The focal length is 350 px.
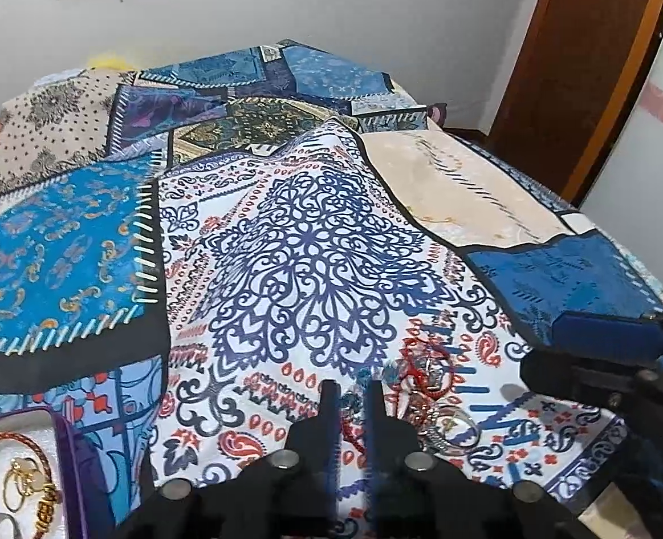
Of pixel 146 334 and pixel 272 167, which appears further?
pixel 272 167

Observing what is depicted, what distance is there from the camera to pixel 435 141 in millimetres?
369

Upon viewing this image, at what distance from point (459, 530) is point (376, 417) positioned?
0.159ft

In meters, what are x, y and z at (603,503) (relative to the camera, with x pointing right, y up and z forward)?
(0.089, -0.075, 0.069)

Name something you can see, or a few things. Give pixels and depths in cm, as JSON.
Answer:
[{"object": "brown door", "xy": [599, 51], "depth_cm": 108.6}]

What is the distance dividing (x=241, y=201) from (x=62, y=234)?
0.471ft

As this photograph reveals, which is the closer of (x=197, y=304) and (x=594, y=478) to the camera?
(x=594, y=478)

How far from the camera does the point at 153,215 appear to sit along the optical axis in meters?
0.228

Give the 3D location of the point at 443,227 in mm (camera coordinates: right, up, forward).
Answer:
(69, 27, 211)

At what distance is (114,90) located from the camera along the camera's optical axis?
0.445m

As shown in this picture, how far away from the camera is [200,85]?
0.569m

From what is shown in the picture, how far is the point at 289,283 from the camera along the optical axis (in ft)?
0.481

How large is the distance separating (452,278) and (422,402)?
0.070m

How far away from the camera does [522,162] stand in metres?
1.765

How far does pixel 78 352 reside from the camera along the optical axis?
0.155 meters

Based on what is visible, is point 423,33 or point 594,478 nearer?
point 594,478

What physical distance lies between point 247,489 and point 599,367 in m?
0.106

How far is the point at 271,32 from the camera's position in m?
1.190
